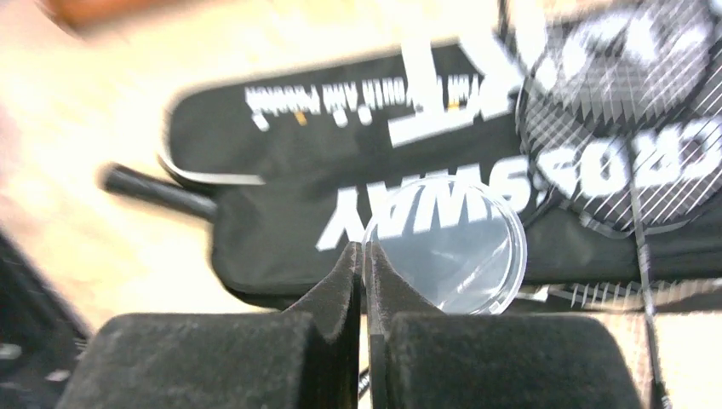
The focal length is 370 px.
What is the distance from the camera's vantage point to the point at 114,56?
1.279 ft

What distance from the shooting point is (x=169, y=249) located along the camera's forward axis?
0.35 meters

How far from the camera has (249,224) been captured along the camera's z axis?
31.6 centimetres

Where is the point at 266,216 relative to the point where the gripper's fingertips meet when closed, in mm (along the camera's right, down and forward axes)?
(-86, -10, 170)

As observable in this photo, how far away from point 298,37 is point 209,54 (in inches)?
3.74

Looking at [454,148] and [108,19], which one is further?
[108,19]

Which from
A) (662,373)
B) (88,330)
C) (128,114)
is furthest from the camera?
(128,114)

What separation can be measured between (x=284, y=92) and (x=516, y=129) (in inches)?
8.81

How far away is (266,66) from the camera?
381mm

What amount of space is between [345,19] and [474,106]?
0.544 ft

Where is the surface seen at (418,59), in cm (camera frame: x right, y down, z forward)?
(4.9, -14.8, 36.0)

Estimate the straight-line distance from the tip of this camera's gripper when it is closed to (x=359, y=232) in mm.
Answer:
175

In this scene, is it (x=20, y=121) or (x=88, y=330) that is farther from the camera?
(x=20, y=121)

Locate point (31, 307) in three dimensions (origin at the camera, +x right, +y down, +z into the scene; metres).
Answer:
(-0.311, 0.089, 0.339)

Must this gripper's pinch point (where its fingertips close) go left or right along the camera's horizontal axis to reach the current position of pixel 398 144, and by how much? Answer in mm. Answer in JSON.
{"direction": "right", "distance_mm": 30}

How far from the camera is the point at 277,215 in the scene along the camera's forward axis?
32.1 centimetres

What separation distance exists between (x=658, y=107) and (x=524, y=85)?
11.8cm

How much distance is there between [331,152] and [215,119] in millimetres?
115

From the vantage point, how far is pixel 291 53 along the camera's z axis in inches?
15.07

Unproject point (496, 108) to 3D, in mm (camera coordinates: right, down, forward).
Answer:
(123, -97, 352)

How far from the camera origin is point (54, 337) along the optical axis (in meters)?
0.33

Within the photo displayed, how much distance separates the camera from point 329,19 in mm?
388

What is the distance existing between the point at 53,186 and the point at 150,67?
154 mm

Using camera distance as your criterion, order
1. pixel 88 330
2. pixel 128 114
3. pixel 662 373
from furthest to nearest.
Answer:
1. pixel 128 114
2. pixel 88 330
3. pixel 662 373

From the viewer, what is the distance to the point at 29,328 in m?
0.33

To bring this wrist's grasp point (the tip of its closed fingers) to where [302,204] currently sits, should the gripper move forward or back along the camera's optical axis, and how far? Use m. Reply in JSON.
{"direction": "forward", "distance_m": 0.177}

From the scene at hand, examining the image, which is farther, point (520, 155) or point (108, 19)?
point (108, 19)
